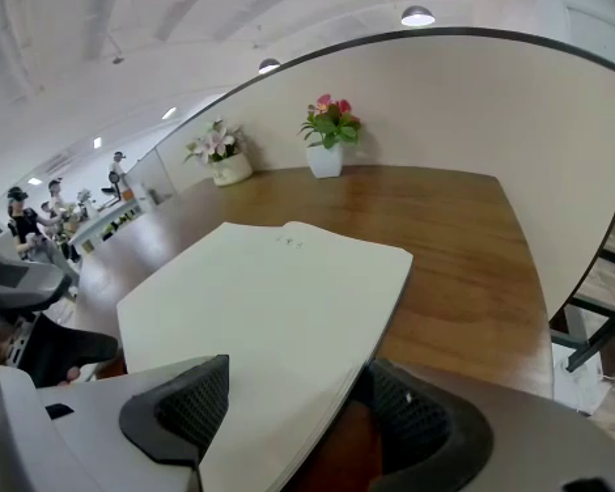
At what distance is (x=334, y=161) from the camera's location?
369mm

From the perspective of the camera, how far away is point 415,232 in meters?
0.19

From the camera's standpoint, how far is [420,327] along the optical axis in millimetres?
112

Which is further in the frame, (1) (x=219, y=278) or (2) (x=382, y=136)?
(2) (x=382, y=136)

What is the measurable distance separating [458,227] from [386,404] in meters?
0.20

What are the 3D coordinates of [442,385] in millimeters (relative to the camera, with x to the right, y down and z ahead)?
(47, 46, 50)

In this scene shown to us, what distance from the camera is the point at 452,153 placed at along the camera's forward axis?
311 mm

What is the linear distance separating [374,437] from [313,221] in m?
0.22

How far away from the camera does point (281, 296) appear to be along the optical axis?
0.404ft

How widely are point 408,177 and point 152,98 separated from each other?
5.47 metres

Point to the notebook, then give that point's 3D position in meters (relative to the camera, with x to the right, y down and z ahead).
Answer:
[274, 309], at (-0.021, 0.040, 0.118)

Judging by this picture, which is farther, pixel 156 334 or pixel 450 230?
pixel 450 230

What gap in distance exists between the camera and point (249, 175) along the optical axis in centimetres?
58.1

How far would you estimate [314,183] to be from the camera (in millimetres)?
382

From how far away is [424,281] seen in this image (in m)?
0.14

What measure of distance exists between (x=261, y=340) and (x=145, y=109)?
5725 millimetres

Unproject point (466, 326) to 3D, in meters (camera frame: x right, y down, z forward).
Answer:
(0.105, 0.050, 0.104)

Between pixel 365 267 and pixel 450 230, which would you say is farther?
pixel 450 230
